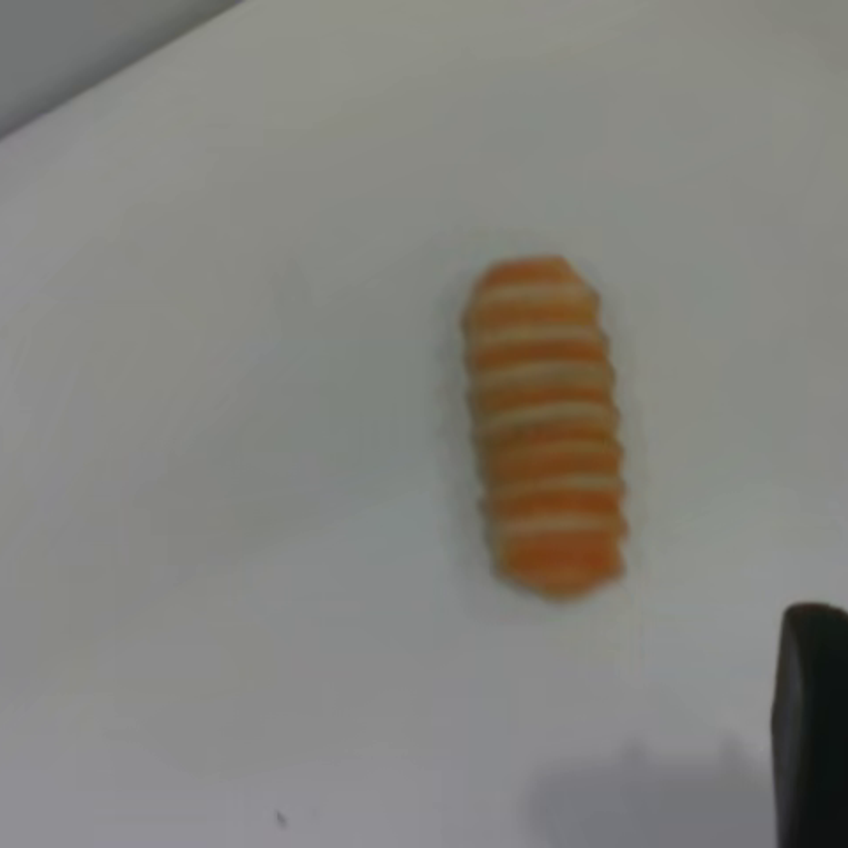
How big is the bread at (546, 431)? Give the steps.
Physical size: about 15.3 cm
Opposite edges: (523, 259), (569, 597)
Size in pixels = sqrt((569 - 523)^2 + (597 - 259)^2) = 341 px
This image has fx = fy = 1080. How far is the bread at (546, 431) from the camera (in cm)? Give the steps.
Distance = focal length * physical size / size in pixels = 1080 * 15.3 / 341 = 48.5 cm
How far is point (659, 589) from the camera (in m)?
0.464
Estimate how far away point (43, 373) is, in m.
0.537
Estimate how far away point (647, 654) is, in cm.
45.6
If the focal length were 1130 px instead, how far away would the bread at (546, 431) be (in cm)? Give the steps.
Distance = focal length * physical size / size in pixels = 1130 * 15.3 / 341 = 50.7 cm
